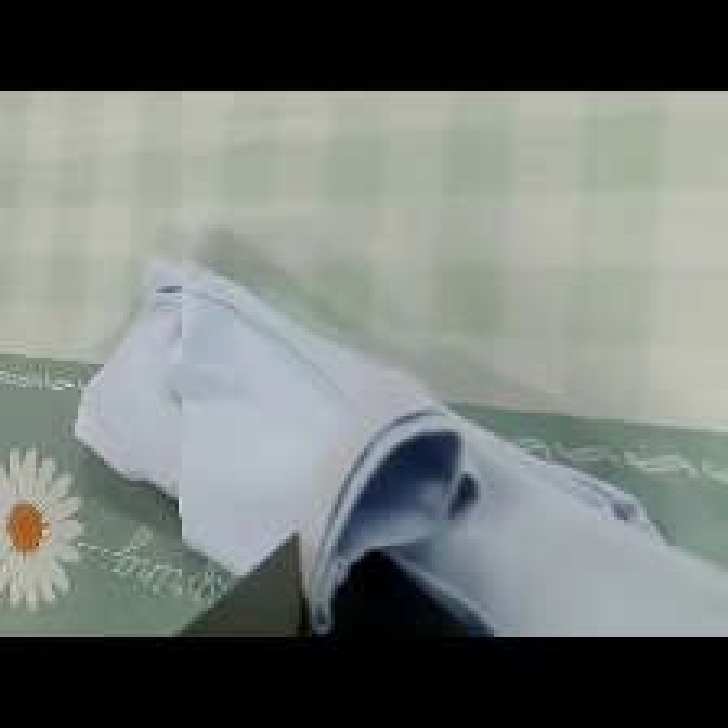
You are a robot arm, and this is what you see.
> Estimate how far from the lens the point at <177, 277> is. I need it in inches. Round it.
About 20 inches from the camera.
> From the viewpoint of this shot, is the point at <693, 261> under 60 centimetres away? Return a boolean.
true
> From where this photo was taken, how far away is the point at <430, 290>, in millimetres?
Looks like 437 millimetres.
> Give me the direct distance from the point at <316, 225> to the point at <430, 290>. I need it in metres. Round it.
approx 0.09 metres
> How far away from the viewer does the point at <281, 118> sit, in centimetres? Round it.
Roughly 49 centimetres from the viewpoint.
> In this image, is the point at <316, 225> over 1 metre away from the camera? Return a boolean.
false
